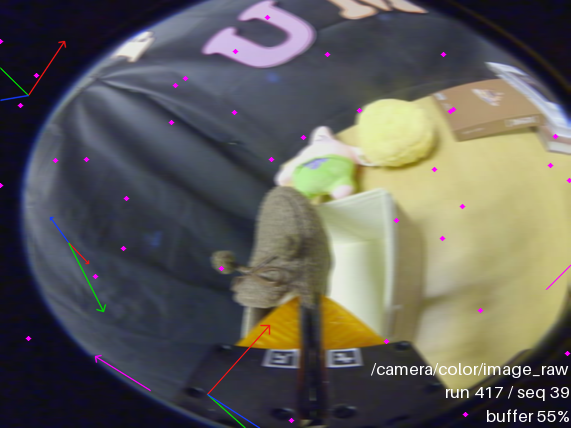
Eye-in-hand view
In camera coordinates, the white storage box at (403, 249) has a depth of 6.2 inches.
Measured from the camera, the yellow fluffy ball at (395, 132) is 10.5 inches away.
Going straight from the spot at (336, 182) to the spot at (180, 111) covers 27.2 inches.
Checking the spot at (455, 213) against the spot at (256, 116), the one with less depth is the spot at (455, 213).
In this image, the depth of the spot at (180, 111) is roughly 22.9 inches.
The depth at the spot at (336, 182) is 14.4 inches.
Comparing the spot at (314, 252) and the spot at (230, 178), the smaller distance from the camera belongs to the spot at (314, 252).
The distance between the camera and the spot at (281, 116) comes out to 24.3 inches.
